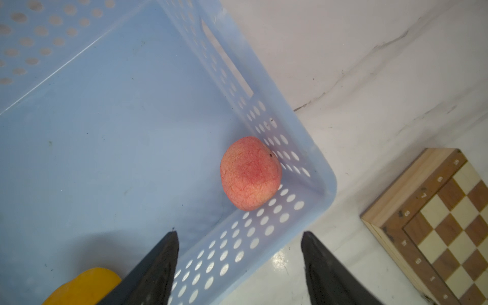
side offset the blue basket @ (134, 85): 110 millimetres left.
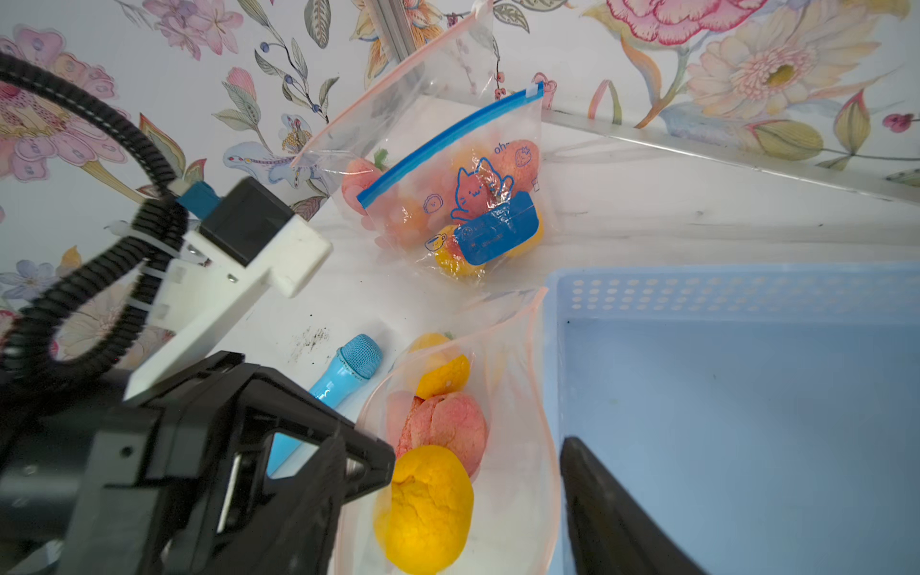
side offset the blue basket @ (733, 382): 246 millimetres right.
